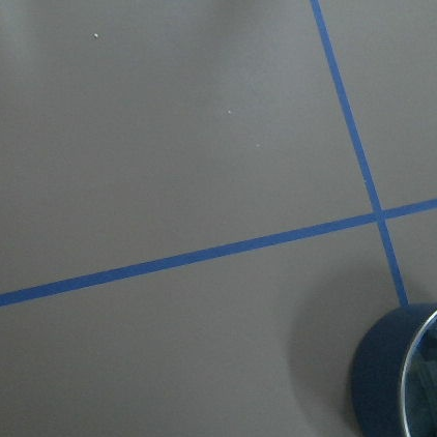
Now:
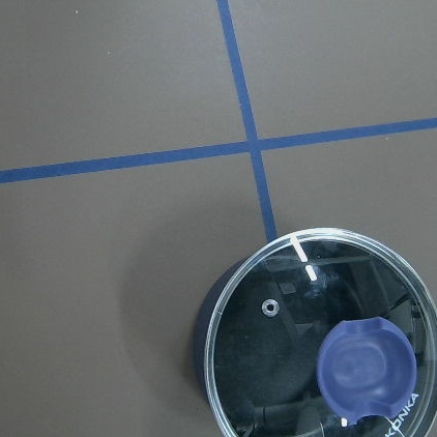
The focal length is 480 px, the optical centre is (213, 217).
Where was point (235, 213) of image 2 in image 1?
[371, 276]
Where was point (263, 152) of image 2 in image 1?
[387, 221]
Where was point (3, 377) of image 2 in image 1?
[203, 434]
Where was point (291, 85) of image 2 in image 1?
[403, 161]
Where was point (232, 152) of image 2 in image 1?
[363, 223]
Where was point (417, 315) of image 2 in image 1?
out of view
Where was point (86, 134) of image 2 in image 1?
[247, 216]
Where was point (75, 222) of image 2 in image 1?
[246, 293]
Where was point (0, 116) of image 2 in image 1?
[178, 206]
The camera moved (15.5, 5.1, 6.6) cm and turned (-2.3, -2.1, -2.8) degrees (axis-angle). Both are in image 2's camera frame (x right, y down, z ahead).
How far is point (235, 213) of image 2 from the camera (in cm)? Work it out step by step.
Match in image 1: (371, 276)
Lens distortion: small
With the camera's turn undone = (371, 276) rotated by (2.3, 2.1, 2.8) degrees = (387, 265)
Disparity in x = 387 - 235 = 152 px
Pixels from centre = 387 - 213 = 174 px
Depth = (focal length · move right - pixels from centre · move ahead) / disparity = (480 · 15.5 - 174 · 6.6) / 152 = (7440 - 1148.4) / 152 = 6291.6 / 152 = 41.4 cm
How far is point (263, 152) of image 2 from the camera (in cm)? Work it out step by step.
Match in image 1: (387, 221)
Lens distortion: small
With the camera's turn undone = (387, 221) rotated by (2.3, 2.1, 2.8) degrees = (407, 211)
Disparity in x = 407 - 263 = 144 px
Pixels from centre = 407 - 213 = 194 px
Depth = (focal length · move right - pixels from centre · move ahead) / disparity = (480 · 15.5 - 194 · 6.6) / 144 = (7440 - 1280.4) / 144 = 6159.6 / 144 = 42.8 cm
